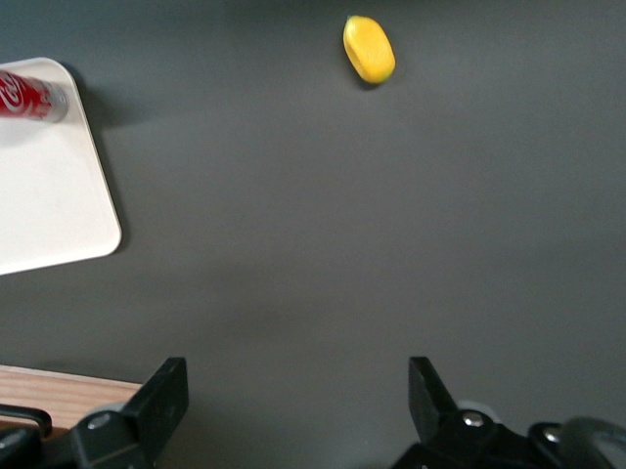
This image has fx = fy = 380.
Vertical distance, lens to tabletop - 21 in
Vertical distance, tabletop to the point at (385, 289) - 0 in
